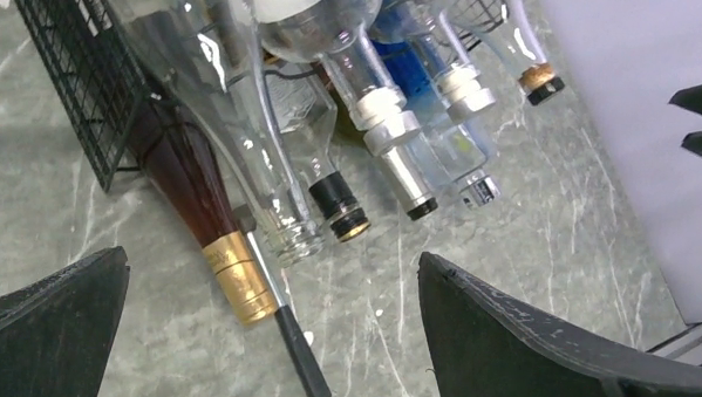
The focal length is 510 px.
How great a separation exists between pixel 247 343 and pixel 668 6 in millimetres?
772

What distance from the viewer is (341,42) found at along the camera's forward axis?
31.3cm

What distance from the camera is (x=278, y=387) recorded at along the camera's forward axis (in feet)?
1.24

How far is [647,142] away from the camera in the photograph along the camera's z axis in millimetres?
819

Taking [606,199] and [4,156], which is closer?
[4,156]

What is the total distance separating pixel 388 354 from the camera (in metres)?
0.45

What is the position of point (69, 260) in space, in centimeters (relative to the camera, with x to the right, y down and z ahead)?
(-19.2, 4.2, 32.4)

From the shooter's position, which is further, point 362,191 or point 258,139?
point 362,191

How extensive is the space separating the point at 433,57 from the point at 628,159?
59.5 cm

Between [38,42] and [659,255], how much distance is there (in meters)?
0.87

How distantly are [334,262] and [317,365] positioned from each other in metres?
0.09

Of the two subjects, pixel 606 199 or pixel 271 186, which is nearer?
pixel 271 186

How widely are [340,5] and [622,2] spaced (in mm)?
693

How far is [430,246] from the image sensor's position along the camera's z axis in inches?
20.64

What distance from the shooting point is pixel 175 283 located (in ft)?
1.18

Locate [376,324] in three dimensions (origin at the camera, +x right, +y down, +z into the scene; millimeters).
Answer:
(21, 112, 452)

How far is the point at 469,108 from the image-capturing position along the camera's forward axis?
364 mm

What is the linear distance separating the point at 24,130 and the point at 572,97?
2.446 ft

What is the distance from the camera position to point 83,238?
334mm

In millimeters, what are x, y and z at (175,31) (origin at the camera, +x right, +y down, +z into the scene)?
(-90, -86, 250)

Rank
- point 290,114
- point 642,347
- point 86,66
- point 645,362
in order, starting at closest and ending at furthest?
point 645,362
point 86,66
point 290,114
point 642,347

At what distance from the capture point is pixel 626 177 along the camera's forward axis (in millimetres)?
848

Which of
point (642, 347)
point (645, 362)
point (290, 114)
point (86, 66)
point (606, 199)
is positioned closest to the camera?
point (645, 362)
